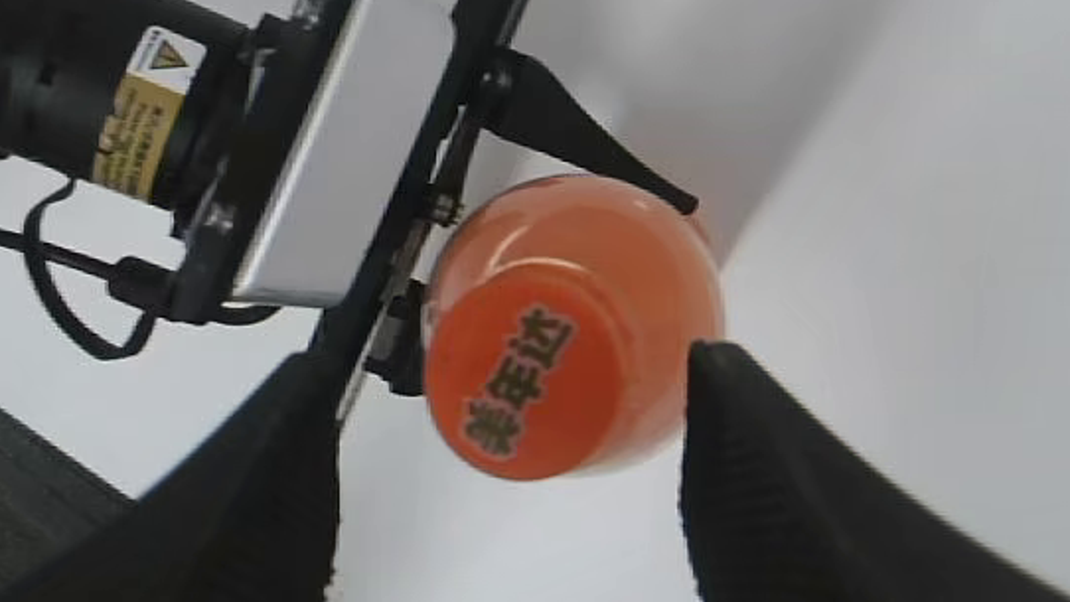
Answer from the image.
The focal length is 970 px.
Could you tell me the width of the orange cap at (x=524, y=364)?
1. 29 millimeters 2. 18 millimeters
1. 29 millimeters
